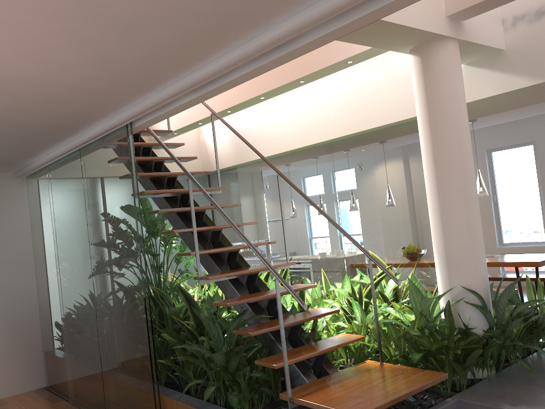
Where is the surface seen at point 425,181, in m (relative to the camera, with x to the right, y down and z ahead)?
(1.05, -0.16, 3.67)

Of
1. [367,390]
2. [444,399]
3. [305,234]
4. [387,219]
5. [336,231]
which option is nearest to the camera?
[367,390]

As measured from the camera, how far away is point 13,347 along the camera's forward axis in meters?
5.54

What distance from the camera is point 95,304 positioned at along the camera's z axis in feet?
14.3

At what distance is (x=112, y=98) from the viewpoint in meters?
3.19

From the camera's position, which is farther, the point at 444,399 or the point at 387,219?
the point at 387,219

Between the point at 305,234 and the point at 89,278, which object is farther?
the point at 305,234

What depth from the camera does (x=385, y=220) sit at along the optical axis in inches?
201

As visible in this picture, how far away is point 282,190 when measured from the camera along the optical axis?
6.23 meters

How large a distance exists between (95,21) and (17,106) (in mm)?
1348

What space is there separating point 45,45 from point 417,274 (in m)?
3.73

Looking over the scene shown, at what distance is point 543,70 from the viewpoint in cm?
378

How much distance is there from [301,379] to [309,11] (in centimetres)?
213

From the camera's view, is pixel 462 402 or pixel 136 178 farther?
pixel 136 178

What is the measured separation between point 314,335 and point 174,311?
1493 millimetres

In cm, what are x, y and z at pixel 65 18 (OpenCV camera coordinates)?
(-79, -71, 200)

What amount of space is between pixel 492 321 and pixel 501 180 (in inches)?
245

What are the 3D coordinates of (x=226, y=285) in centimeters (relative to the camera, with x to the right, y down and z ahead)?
(-33, 58, 376)

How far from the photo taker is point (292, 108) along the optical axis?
19.0 ft

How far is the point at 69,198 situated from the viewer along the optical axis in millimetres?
4676

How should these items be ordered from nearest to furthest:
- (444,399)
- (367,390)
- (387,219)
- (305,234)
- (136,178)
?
(367,390) < (444,399) < (136,178) < (387,219) < (305,234)

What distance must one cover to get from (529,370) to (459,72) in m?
1.93

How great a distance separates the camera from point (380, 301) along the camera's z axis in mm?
4199
